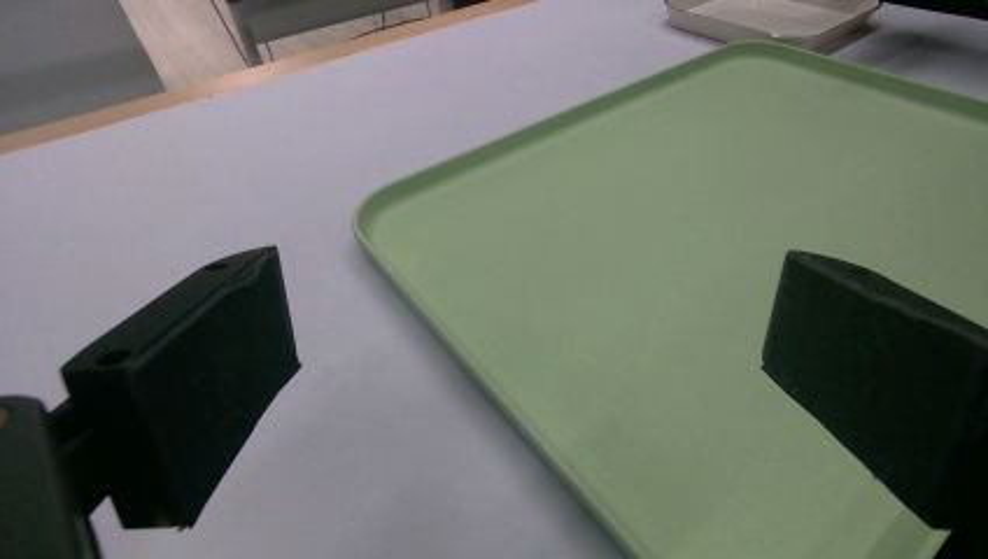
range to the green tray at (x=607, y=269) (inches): 9.8
